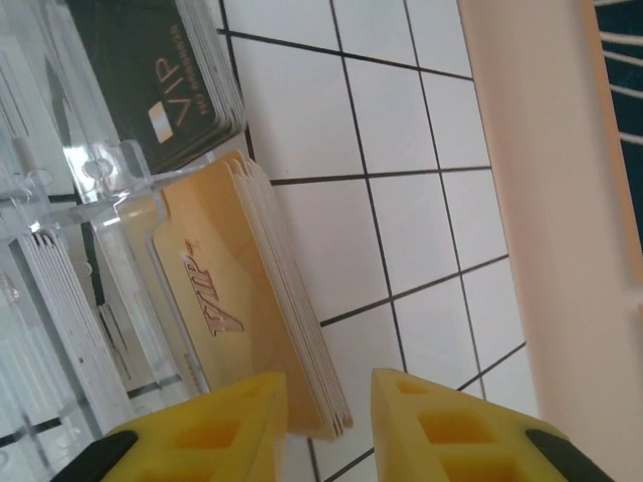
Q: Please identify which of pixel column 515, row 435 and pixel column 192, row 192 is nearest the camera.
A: Of pixel column 515, row 435 and pixel column 192, row 192, the one in front from the camera's view is pixel column 515, row 435.
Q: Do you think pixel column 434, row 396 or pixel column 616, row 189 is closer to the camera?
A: Between pixel column 434, row 396 and pixel column 616, row 189, the one more in the foreground is pixel column 434, row 396.
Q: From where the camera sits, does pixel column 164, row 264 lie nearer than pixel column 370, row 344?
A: Yes
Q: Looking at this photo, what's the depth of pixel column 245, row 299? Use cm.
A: Pixel column 245, row 299 sits 12.1 centimetres from the camera.
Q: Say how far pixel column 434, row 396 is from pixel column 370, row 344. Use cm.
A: The real-world distance between pixel column 434, row 396 and pixel column 370, row 344 is approximately 22.5 centimetres.
